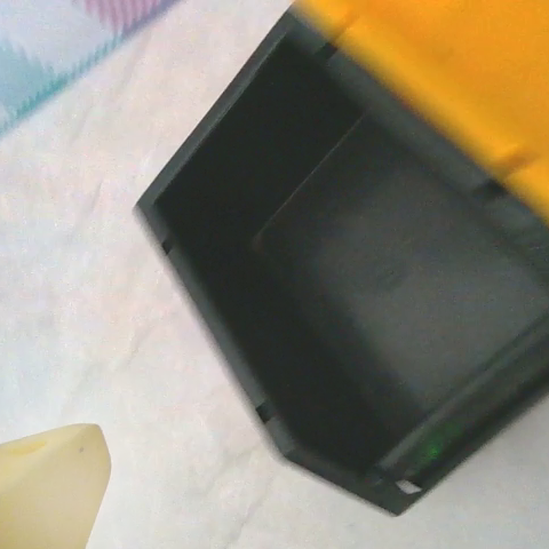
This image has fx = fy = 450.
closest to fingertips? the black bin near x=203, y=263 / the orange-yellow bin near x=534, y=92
the black bin
